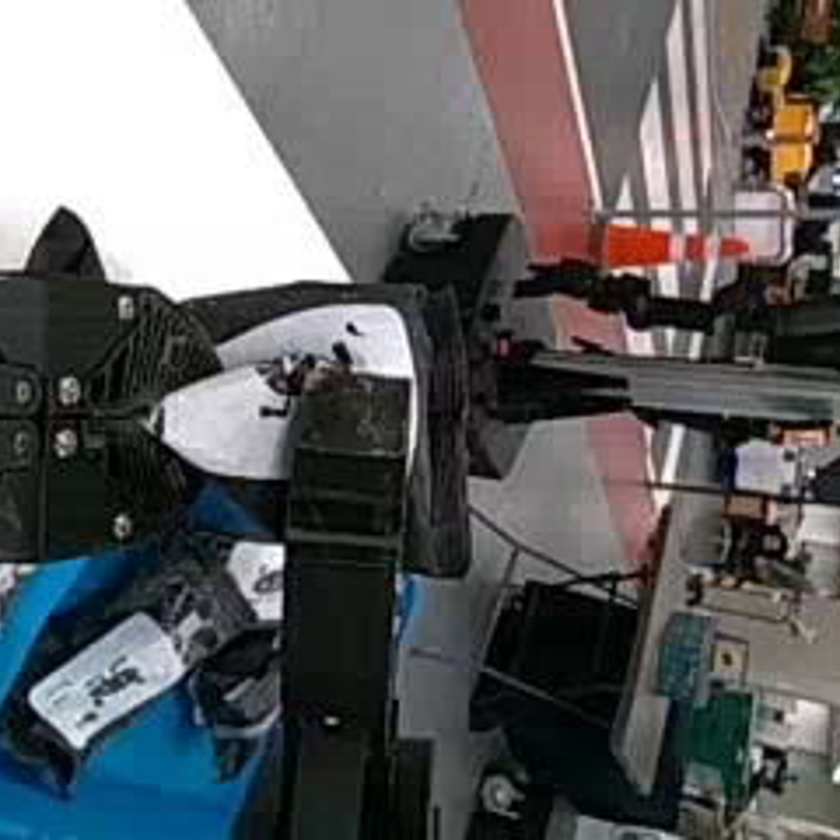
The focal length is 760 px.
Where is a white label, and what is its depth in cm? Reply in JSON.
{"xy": [127, 670], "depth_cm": 39.2}
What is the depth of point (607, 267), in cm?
401.6
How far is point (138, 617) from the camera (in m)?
0.397
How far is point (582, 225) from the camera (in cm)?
372.9
